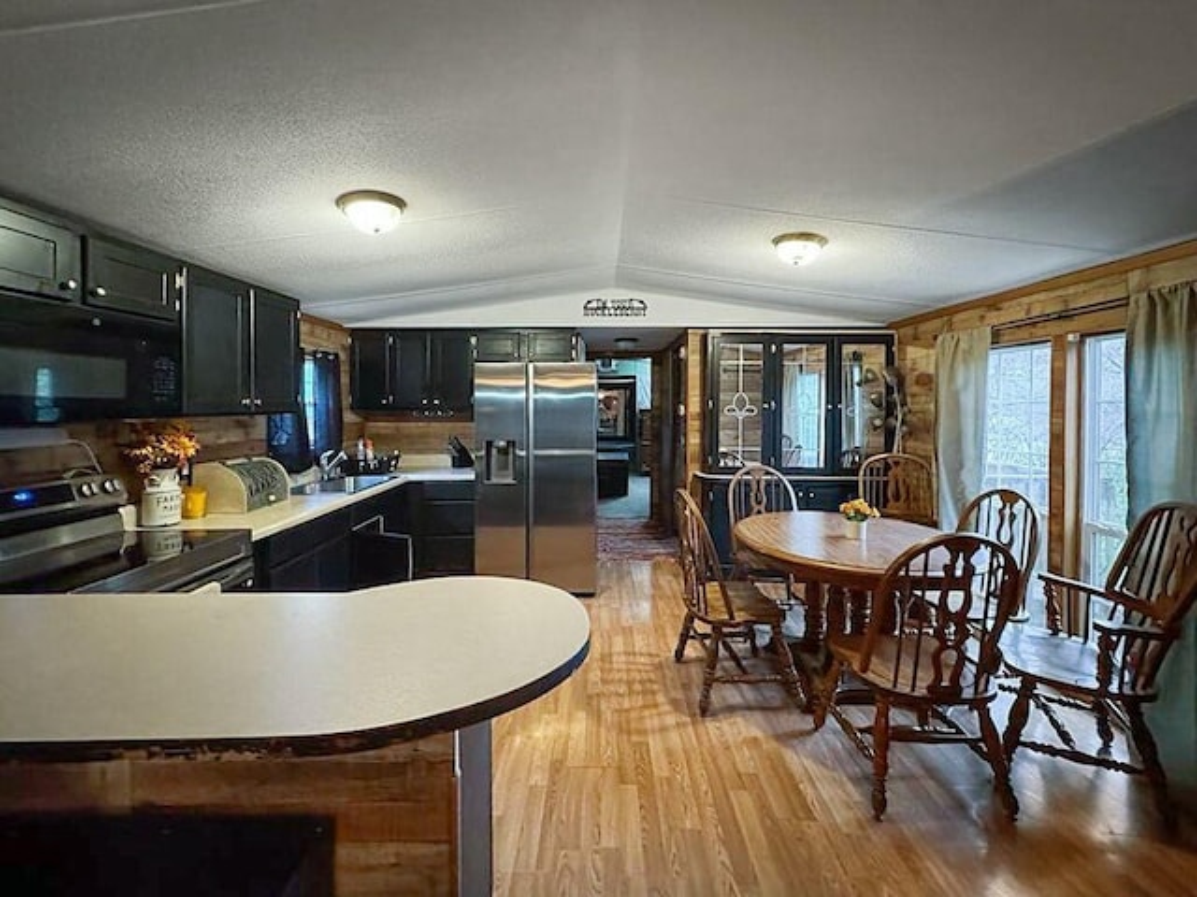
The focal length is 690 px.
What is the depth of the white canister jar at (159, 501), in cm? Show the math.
Edge pixels: (161, 468), (161, 527)
Physical size ≈ 25.0 cm
Apparent size = 527 - 468 = 59 px
Depth = focal length · physical size / apparent size = 690 · 25.0 / 59 = 292.4 cm
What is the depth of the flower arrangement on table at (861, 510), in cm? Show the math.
Edge pixels: (839, 512), (879, 512)
Physical size ≈ 18.4 cm
Apparent size = 879 - 839 = 40 px
Depth = focal length · physical size / apparent size = 690 · 18.4 / 40 = 317.4 cm
